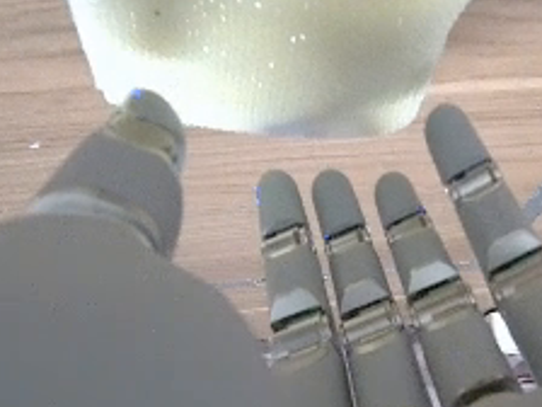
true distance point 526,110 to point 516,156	42 mm
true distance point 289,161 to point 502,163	106 mm
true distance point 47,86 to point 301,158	101 mm
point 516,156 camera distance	253 mm
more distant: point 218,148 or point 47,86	point 218,148
